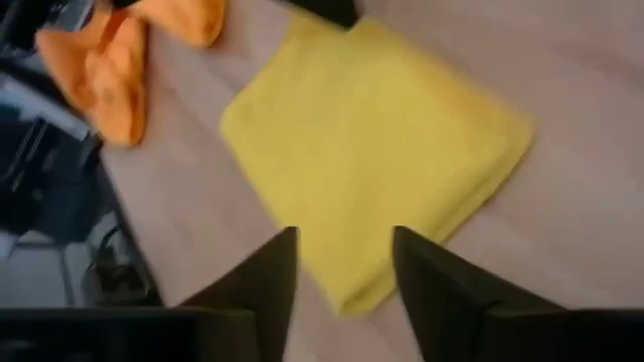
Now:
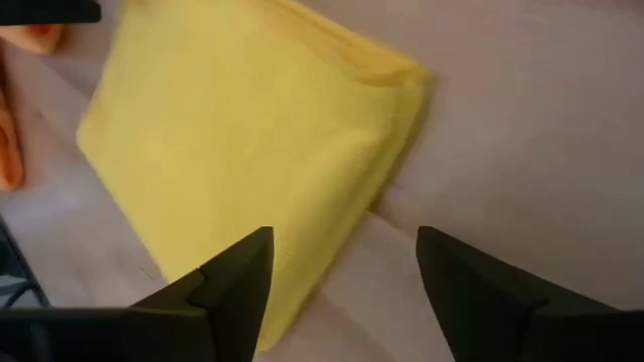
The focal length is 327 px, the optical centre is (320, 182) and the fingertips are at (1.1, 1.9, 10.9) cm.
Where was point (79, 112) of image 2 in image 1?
[224, 103]
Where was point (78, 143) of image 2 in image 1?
[220, 129]
